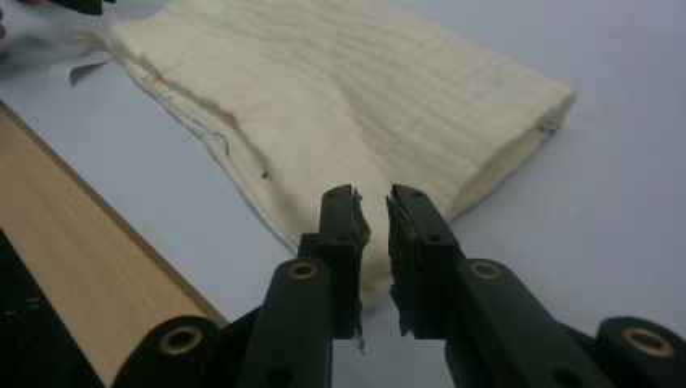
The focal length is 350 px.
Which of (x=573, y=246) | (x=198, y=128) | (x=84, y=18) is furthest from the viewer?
(x=84, y=18)

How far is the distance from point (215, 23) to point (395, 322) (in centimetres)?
24.5

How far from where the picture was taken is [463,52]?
7.03 inches

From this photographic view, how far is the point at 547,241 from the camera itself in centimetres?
13.8

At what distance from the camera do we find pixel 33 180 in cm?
20.9

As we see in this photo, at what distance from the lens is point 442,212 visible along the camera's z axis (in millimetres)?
134

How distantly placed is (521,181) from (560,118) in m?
0.042

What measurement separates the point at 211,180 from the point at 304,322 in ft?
0.483

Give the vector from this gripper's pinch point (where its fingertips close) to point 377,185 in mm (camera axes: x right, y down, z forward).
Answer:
(7, -10, 43)

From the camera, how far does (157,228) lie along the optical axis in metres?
0.174

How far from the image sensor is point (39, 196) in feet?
0.656

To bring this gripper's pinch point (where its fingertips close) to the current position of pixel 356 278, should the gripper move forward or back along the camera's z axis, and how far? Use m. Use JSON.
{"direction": "back", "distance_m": 0.035}

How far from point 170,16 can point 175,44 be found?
0.135 ft

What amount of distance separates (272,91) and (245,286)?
115 millimetres

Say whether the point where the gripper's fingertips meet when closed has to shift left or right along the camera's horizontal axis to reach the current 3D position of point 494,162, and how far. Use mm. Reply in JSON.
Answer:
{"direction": "right", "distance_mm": 57}

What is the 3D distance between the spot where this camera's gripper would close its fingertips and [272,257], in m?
0.061

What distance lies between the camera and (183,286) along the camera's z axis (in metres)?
0.154

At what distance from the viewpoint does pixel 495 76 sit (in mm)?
168

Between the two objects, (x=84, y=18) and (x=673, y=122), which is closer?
(x=673, y=122)

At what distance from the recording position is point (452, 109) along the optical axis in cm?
16.1

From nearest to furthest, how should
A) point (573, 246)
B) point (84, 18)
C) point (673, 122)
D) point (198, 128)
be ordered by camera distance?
point (573, 246) → point (673, 122) → point (198, 128) → point (84, 18)

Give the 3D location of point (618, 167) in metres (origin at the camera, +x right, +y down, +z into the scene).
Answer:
(0.120, -0.011, 0.152)

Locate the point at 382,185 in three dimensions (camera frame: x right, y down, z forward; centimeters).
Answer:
(1.8, -0.4, 15.5)

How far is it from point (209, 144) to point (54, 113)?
13.5 cm

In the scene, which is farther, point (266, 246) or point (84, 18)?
point (84, 18)

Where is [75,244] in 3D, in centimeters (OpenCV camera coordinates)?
(-13.5, 2.6, 17.7)

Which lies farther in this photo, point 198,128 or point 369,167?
point 198,128
